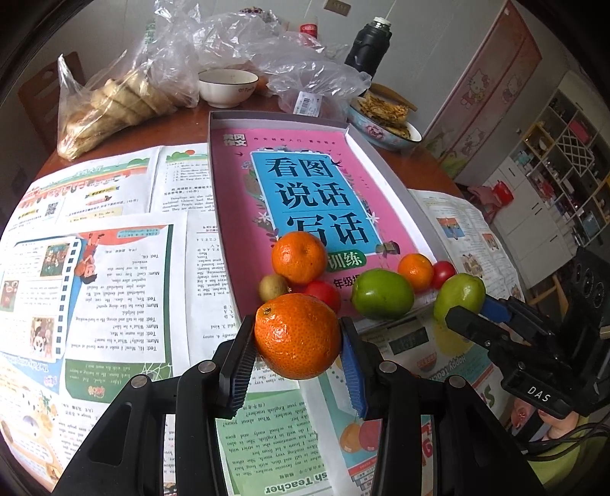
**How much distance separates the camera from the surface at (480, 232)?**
approximately 38.1cm

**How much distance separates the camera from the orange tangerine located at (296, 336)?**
approximately 9.5cm

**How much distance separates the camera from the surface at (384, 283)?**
approximately 16.5cm

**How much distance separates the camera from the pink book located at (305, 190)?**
approximately 25.2cm

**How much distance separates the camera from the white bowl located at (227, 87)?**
approximately 28.5cm

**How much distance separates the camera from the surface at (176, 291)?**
approximately 16.7cm

